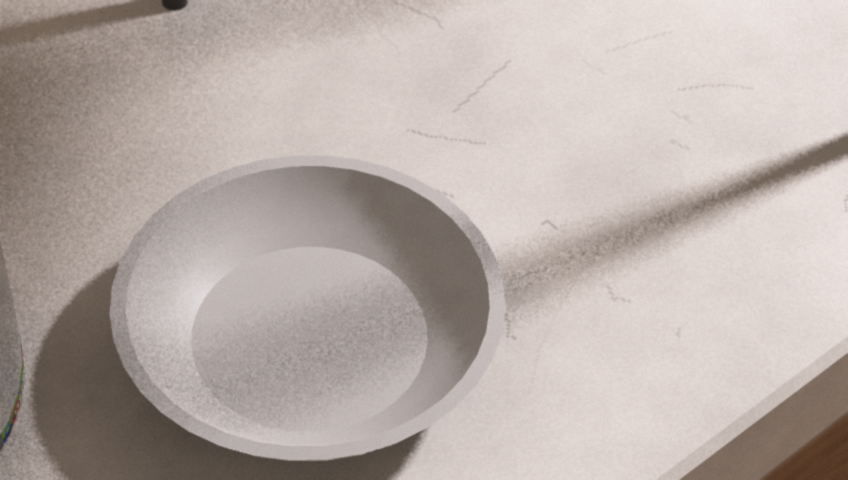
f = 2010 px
Is the surface at (469, 133) at less than 35 in from the camera? (Y/N)
Y
At what distance from the camera does the bowl at (307, 307) appear in inches? A rough figure will do. Just the number.
16
Estimate the distance from the camera to the surface at (137, 347). In inches, please. A rough figure will do. Just the number.
15
What's the z-distance of the surface at (176, 409) from the camera in inches? A rough figure will do. Just the number.
14
What's the camera depth reading for the surface at (231, 252) in inches? A rough figure will do. Just the number.
16
